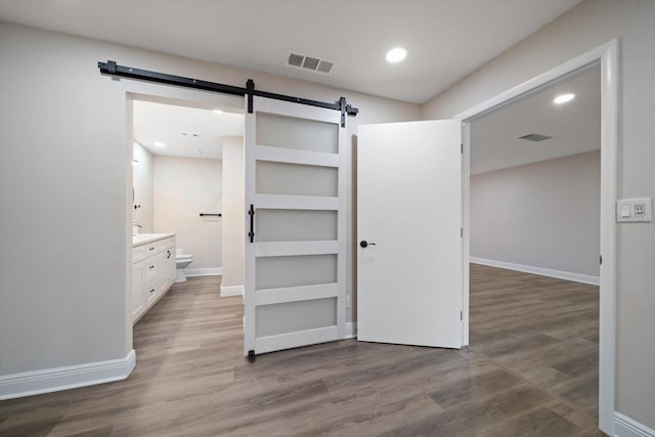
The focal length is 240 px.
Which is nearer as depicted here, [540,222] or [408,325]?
[408,325]

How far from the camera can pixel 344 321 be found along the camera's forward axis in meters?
2.40

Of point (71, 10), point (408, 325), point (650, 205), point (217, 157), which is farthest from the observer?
point (217, 157)

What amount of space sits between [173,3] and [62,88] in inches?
41.1

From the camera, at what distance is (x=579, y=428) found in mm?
1383

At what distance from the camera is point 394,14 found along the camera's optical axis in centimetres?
159

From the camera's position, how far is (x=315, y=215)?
7.77 feet

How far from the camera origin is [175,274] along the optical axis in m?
4.36

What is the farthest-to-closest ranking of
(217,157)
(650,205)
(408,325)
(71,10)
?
(217,157) → (408,325) → (71,10) → (650,205)

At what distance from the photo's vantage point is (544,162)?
542 cm

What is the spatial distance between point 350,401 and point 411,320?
1015mm

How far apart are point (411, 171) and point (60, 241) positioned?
2881 millimetres

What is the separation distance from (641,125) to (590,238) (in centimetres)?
498

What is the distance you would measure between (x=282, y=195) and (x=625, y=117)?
7.39 ft

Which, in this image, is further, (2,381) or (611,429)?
(2,381)

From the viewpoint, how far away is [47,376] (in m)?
1.67

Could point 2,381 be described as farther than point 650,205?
Yes

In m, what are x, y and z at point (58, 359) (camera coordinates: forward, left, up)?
(1.70, 1.92, -1.01)

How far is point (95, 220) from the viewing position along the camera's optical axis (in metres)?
1.79

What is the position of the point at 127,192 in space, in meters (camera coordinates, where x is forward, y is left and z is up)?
(1.88, 1.58, 0.20)

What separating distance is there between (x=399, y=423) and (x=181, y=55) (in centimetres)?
310

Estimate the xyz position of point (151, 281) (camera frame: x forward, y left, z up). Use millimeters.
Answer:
(3197, 2355, -851)

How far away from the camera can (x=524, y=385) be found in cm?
175
